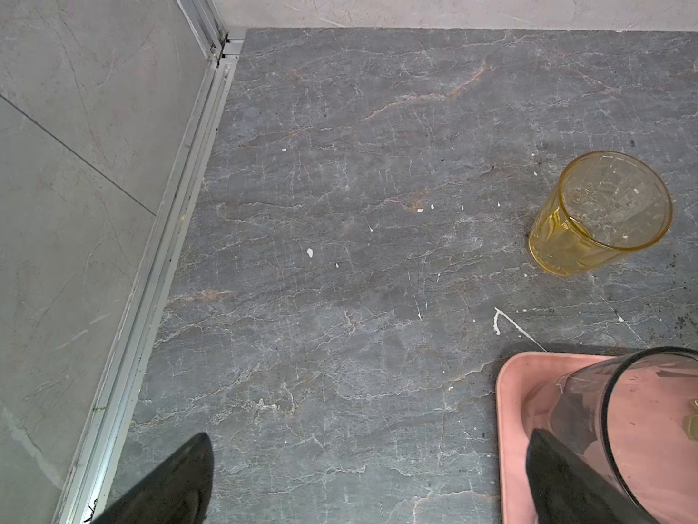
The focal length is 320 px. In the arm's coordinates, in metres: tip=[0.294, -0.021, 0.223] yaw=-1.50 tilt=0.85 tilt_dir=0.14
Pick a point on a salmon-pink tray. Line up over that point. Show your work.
Salmon-pink tray: pixel (534, 367)
Spot straight below the gripper: (385, 426)
Error right in the image ≈ 0.139 m
Error up in the image ≈ 0.045 m
Image right, in the arm's axes = (cos(yaw), sin(yaw)) = (cos(-1.50), sin(-1.50)) = (0.071, -0.997)
Image up, in the arm's axes = (-sin(yaw), cos(yaw)) = (0.997, 0.071)
Move = error right × image right + error up × image up = 0.139 × (0.071, -0.997) + 0.045 × (0.997, 0.071) = (0.055, -0.135) m
Goal = tip + move = (0.294, -0.021) + (0.055, -0.135) = (0.349, -0.156) m
Distance to move = √(0.055² + (-0.135)²) = 0.146 m
Lined up already (within 0.02 m)? 0.146 ≥ 0.02, so no
